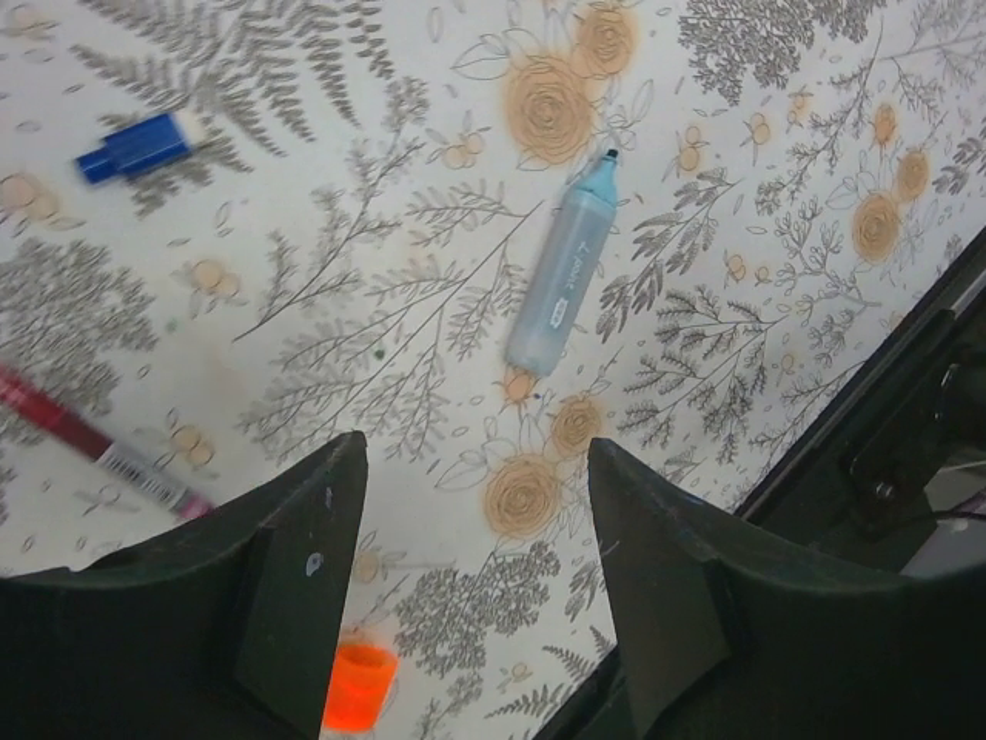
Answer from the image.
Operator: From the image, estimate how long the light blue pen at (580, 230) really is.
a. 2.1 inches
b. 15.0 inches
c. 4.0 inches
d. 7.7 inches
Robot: c
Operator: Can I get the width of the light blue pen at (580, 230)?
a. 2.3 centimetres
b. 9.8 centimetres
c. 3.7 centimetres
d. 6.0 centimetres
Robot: a
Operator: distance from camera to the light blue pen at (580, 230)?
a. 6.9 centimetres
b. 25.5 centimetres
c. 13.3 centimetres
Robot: b
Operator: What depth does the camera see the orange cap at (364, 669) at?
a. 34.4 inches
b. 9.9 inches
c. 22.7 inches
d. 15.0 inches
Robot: b
